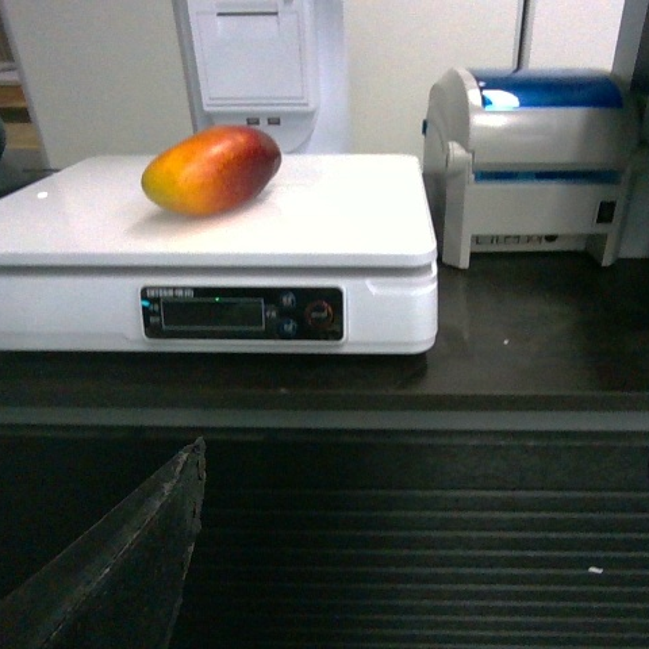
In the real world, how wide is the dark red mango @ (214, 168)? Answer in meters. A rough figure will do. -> 0.06 m
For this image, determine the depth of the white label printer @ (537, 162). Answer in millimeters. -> 488 mm
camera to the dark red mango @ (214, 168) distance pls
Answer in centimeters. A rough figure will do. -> 38 cm
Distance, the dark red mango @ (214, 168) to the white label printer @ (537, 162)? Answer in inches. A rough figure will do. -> 11 in
